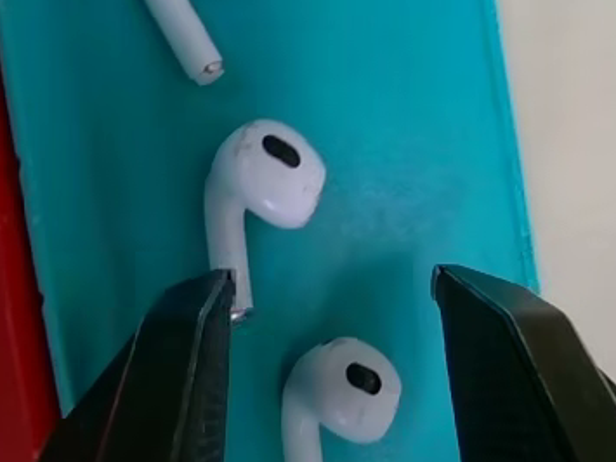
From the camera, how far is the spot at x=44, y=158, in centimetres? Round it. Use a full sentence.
Looking through the camera, the spot at x=44, y=158 is about 10 cm away.

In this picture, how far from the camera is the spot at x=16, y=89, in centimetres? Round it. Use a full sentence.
From the viewpoint of this photo, the spot at x=16, y=89 is 10 cm away.

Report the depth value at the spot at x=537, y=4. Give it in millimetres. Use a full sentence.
The spot at x=537, y=4 has a depth from the camera of 127 mm.

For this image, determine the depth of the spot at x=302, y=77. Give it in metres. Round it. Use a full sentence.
The estimated depth of the spot at x=302, y=77 from the camera is 0.12 m.

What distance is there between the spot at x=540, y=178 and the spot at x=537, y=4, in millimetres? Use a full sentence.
The distance from the spot at x=540, y=178 to the spot at x=537, y=4 is 32 mm.

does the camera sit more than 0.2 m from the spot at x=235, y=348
no

